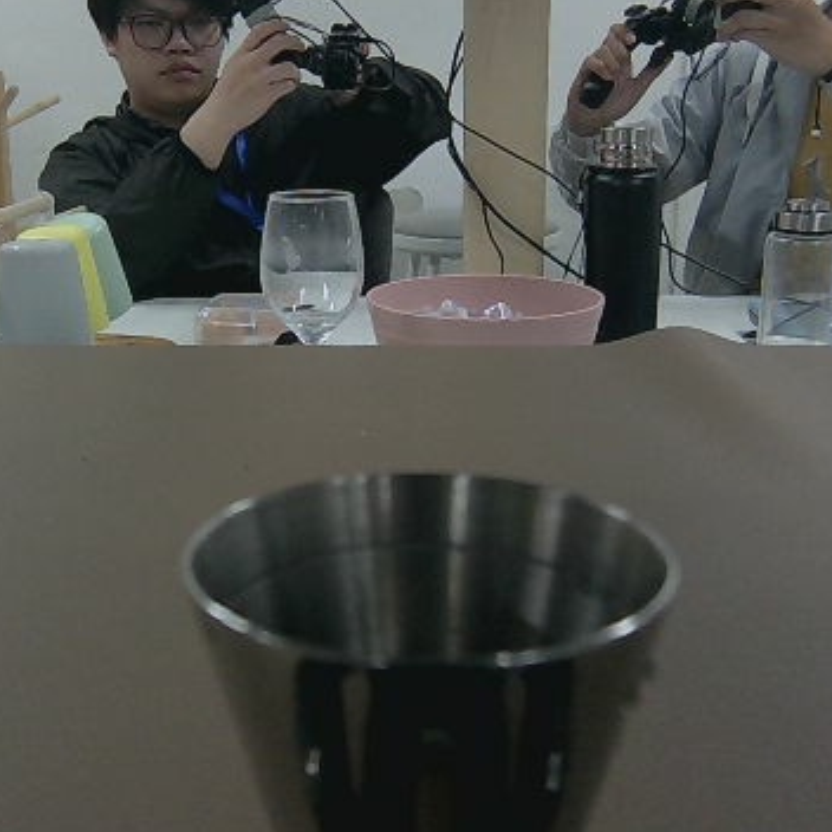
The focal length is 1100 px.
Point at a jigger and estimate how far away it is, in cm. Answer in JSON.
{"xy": [436, 748], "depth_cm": 17.0}
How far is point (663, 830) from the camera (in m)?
0.261
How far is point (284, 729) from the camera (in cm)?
18.4
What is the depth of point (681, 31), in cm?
132.1
